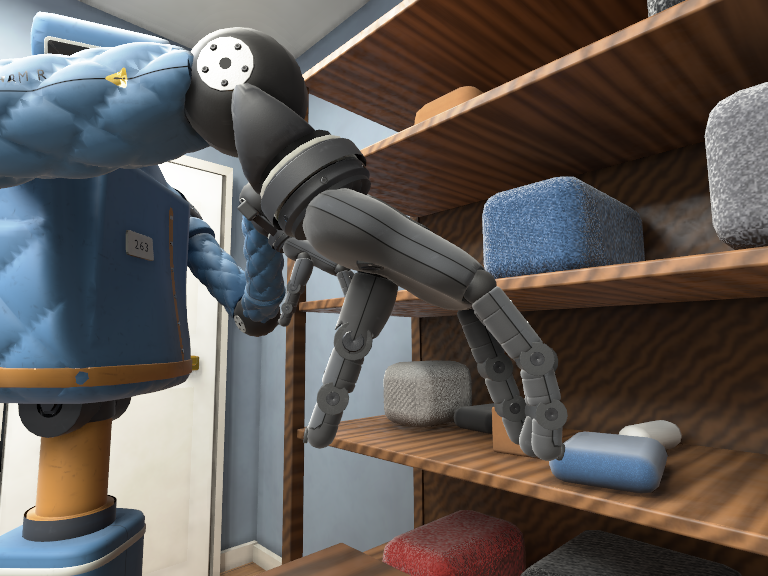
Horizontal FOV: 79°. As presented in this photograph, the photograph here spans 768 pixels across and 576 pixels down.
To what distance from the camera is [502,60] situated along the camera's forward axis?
1.326 metres

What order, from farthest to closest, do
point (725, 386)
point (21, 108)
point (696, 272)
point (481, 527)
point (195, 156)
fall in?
1. point (195, 156)
2. point (481, 527)
3. point (725, 386)
4. point (696, 272)
5. point (21, 108)

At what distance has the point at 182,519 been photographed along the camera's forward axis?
219.1cm

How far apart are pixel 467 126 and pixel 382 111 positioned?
0.660 m

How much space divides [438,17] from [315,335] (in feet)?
4.943

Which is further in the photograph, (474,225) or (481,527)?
(474,225)

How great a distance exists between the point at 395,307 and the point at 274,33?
1.864 metres

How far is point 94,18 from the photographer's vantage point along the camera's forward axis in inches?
86.19

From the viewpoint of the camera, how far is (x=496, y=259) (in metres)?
1.023

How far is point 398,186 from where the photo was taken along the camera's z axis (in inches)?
56.09

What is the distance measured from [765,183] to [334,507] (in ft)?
6.427

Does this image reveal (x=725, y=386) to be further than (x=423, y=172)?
No

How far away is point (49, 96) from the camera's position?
0.248m

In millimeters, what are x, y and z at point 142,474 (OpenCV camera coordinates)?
(-1081, 834, 2091)

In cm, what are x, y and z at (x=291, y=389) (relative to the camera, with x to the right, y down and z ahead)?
(-26.2, 28.8, 132.6)

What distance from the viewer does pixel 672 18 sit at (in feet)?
2.293

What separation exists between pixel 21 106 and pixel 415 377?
112.7cm

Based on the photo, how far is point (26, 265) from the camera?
610 mm

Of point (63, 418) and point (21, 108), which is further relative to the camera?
point (63, 418)

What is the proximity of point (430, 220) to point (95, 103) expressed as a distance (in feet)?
5.001

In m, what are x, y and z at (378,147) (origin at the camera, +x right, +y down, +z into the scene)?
(-0.014, -0.349, 1.161)

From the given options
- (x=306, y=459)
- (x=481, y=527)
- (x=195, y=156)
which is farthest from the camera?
(x=195, y=156)

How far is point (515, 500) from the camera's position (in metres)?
1.398
